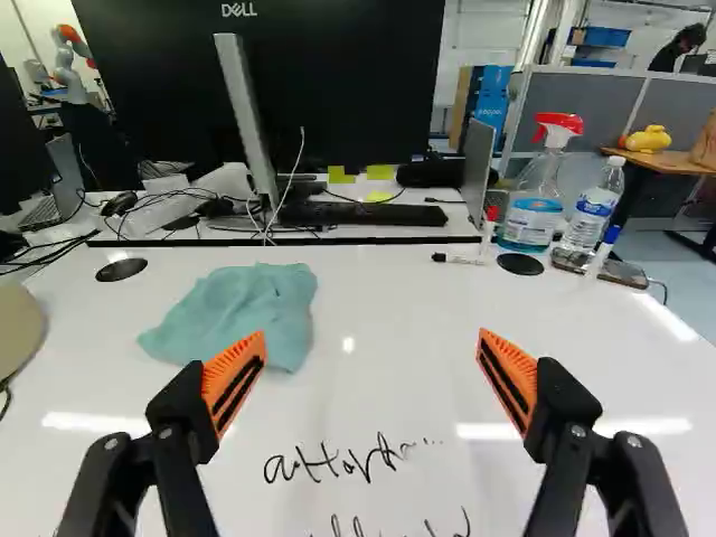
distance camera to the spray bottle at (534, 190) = 52.8 cm
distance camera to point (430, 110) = 62.4 cm
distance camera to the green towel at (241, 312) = 39.2 cm
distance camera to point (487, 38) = 474.4 cm
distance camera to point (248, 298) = 41.2 cm
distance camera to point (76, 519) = 7.5 cm
